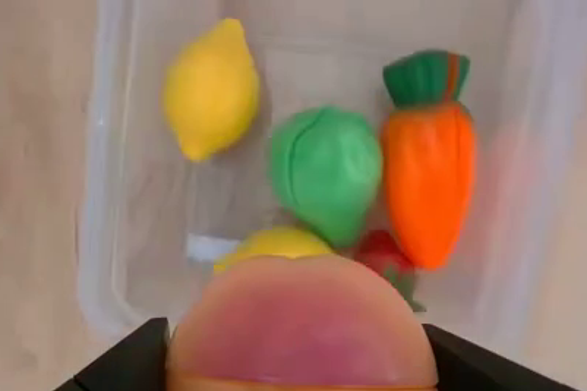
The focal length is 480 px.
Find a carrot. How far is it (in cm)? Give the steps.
Position in the image: (426, 139)
Edge pixels: (425, 107), (435, 266)
Size in the image = √((435 - 425)² + (266 - 107)²) = 159 px
True size ≈ 6.8 cm
Depth = focal length × true size / size in the image = 480 × 6.8 / 159 = 20.5 cm
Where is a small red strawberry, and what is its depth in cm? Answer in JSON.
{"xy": [376, 252], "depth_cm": 21.2}
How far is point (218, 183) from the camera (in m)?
0.25
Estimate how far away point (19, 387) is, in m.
0.29
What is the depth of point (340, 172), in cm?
18.9
